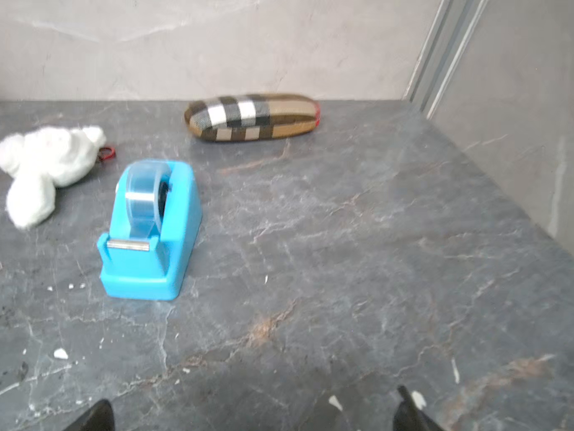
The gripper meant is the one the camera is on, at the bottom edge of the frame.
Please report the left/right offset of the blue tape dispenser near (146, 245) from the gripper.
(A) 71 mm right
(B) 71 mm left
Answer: B
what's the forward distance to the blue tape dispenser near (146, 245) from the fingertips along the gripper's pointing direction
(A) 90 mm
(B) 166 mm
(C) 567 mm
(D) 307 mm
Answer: A
